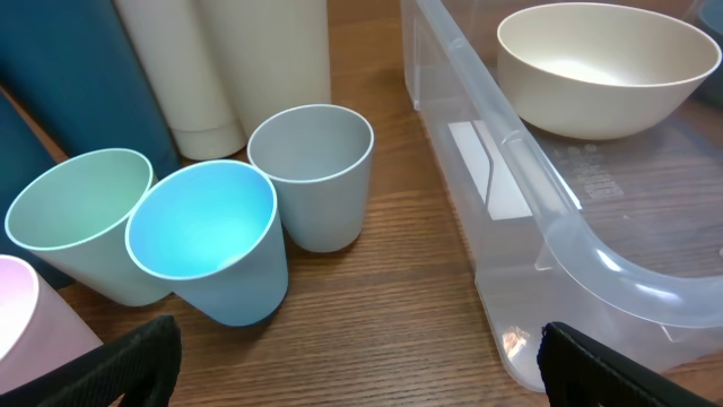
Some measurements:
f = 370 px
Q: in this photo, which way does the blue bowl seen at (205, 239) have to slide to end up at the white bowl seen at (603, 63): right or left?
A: Right.
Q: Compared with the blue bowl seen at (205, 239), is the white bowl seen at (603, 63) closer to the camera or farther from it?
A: Farther.
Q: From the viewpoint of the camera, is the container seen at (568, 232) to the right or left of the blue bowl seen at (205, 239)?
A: Right.
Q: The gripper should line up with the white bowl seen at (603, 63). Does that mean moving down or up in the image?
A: Up.
